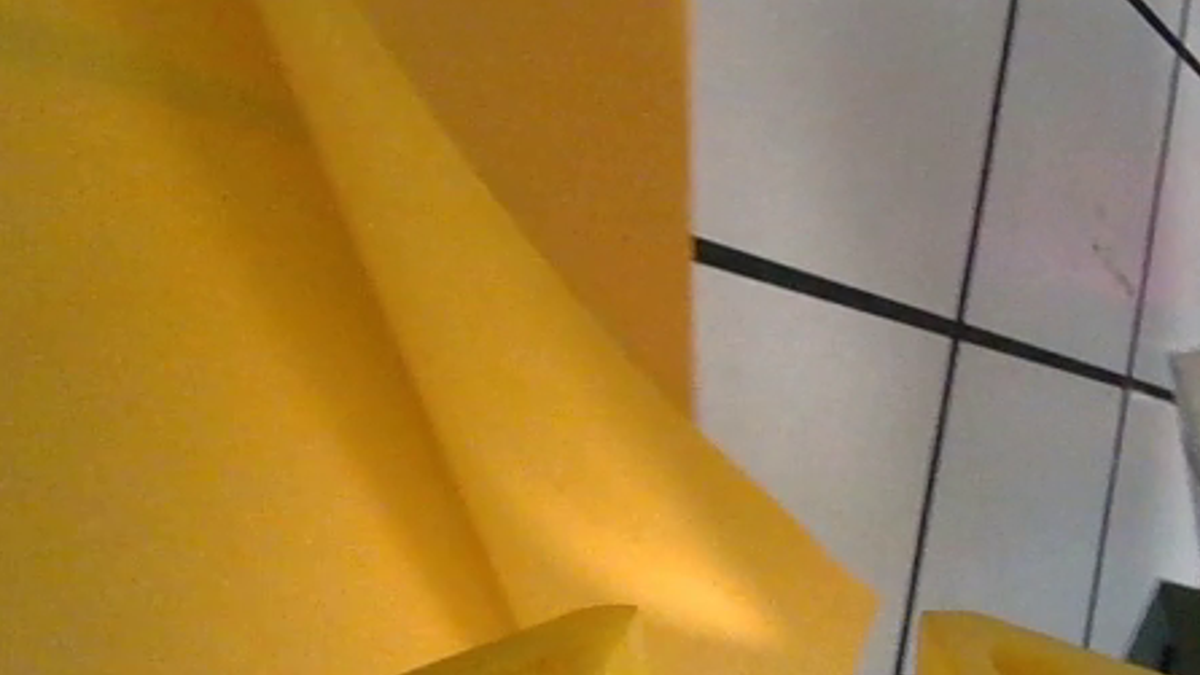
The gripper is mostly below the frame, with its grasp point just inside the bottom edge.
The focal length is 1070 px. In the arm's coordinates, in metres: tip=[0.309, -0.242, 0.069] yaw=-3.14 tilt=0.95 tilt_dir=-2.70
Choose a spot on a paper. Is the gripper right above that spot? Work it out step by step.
Paper: at (230, 294)
Spot straight below the gripper: (401, 519)
Gap right in the picture ≈ -0.019 m
Gap up in the picture ≈ 0.030 m
Picture right, in the arm's axes = (cos(yaw), sin(yaw)) = (cos(-3.14), sin(-3.14)) = (-1.000, -0.002)
Picture up, in the arm's axes = (-sin(yaw), cos(yaw)) = (0.002, -1.000)
Move = gap right * picture right + gap up * picture up = -0.019 * (-1.000, -0.002) + 0.030 * (0.002, -1.000) = (0.019, -0.030) m
Goal = tip + move = (0.309, -0.242) + (0.019, -0.030) = (0.328, -0.272) m
Length of the move = sqrt(0.019^2 + (-0.030)^2) = 0.036 m
Lined up (within 0.02 m)? 0.036 >= 0.02, so no
